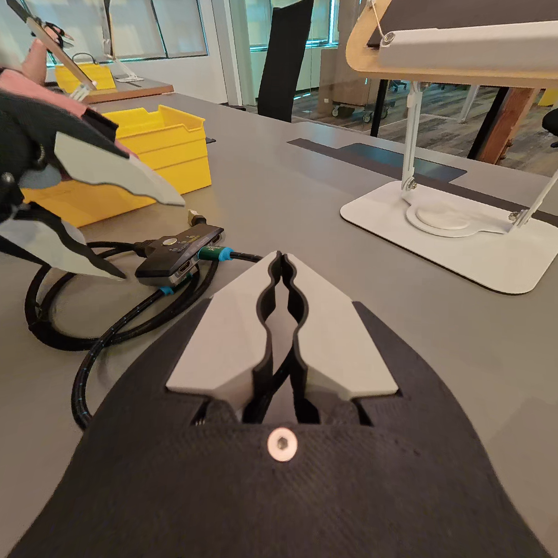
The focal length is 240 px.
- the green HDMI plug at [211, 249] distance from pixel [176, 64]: 5.462 meters
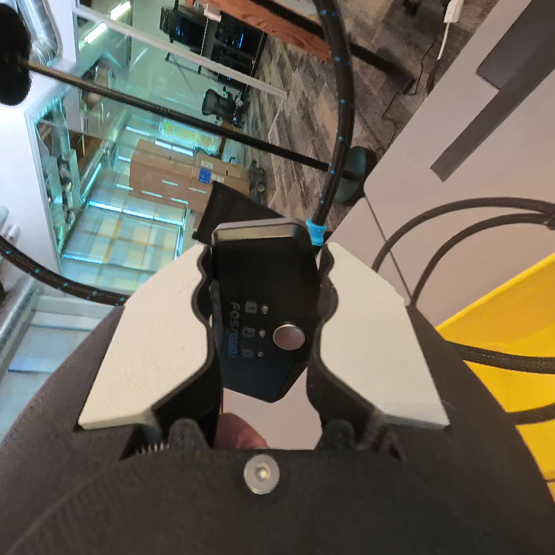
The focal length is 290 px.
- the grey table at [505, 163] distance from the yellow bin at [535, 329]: 0.224 meters
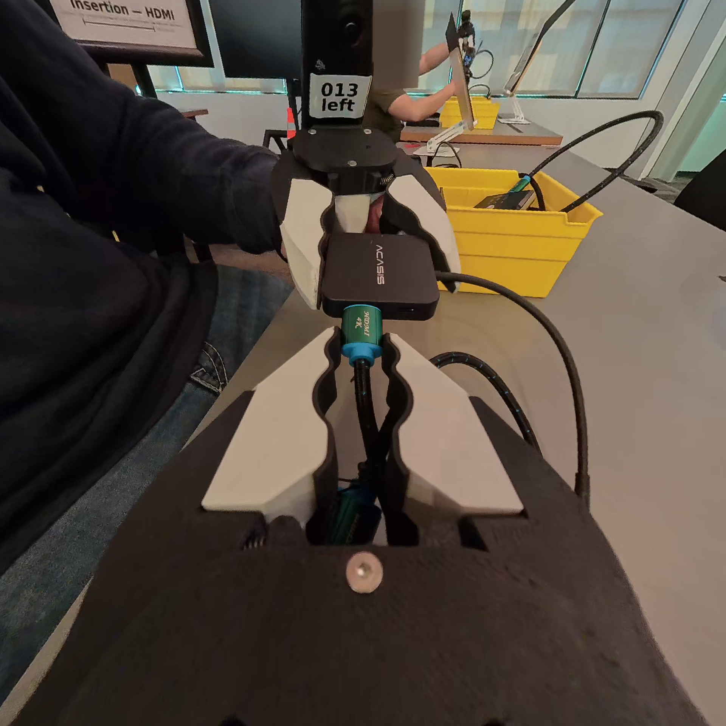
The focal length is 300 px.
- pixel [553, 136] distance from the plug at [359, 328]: 1.858 meters
